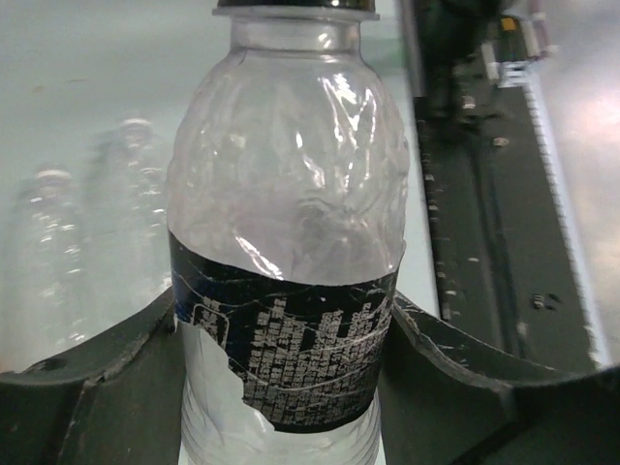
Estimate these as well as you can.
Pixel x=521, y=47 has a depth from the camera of 19 inches.
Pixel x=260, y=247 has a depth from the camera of 3 inches.
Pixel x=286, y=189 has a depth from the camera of 3 inches.
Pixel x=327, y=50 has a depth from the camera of 3 inches.
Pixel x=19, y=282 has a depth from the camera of 15 inches.
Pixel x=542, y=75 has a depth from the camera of 18 inches.
